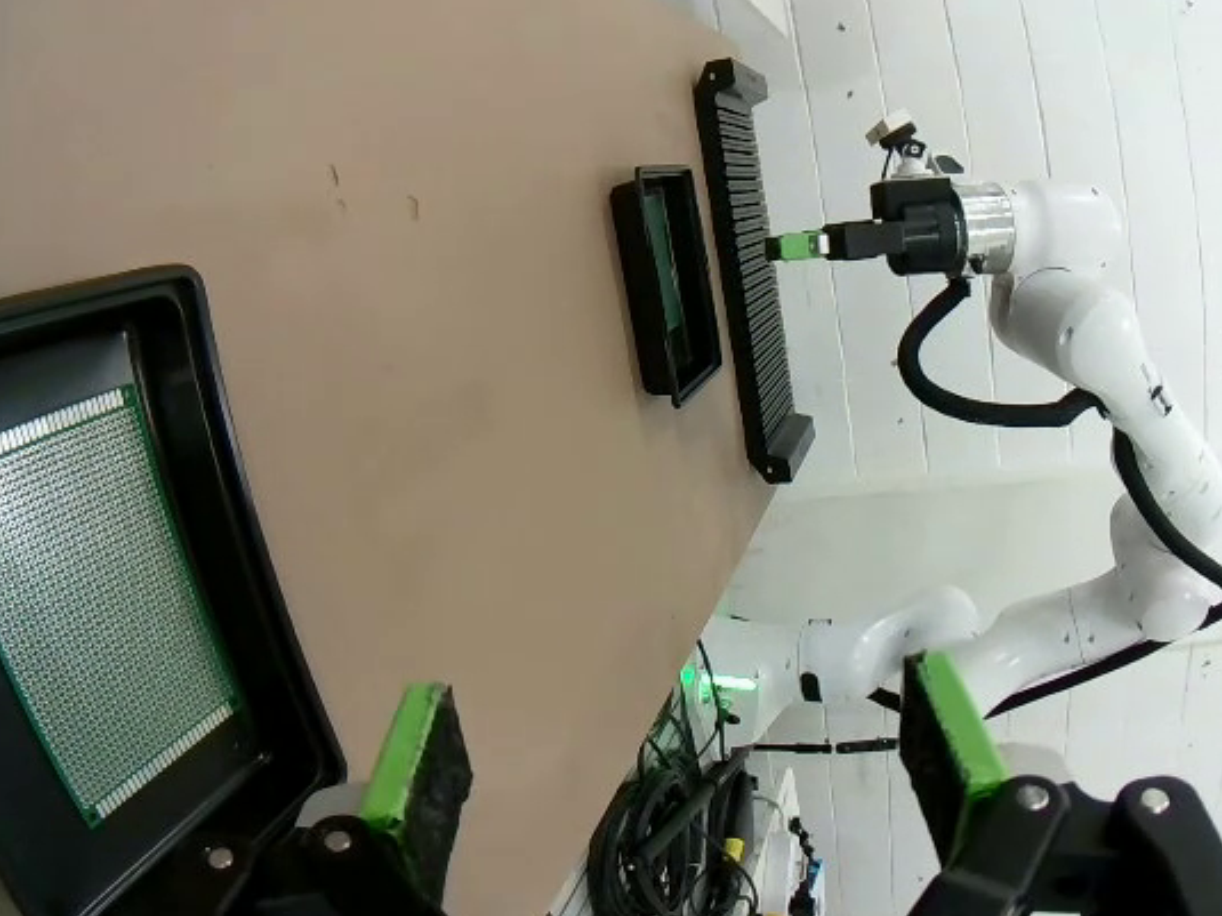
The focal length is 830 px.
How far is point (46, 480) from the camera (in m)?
0.187
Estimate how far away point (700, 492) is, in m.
0.766
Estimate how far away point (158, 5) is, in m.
0.220
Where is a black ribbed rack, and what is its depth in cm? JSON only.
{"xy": [732, 87], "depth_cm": 84.7}
